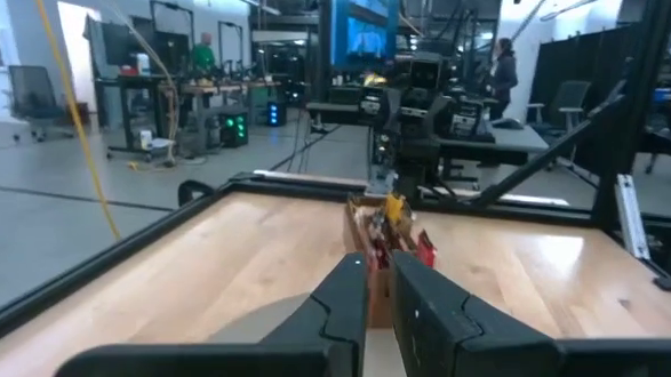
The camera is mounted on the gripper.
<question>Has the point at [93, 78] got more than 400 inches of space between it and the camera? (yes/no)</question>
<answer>No.</answer>
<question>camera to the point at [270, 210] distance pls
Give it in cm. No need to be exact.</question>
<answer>Depth: 69 centimeters.</answer>
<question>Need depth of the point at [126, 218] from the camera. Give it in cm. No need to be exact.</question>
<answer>Its depth is about 276 centimeters.</answer>
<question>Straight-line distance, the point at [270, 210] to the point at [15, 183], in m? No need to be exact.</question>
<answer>Roughly 3.92 meters.</answer>
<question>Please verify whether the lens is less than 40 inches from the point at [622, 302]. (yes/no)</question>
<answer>Yes.</answer>
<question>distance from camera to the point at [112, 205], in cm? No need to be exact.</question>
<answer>About 300 centimeters.</answer>
